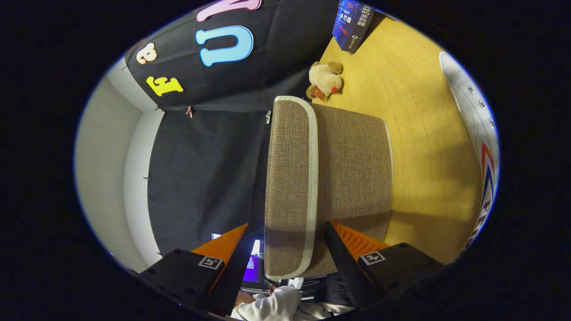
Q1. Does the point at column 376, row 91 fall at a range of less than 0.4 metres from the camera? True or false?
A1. true

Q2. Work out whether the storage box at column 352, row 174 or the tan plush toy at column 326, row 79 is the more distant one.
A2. The farther one is the tan plush toy.

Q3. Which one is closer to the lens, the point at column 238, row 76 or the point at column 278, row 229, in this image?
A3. Pretty sure it's the point at column 278, row 229.

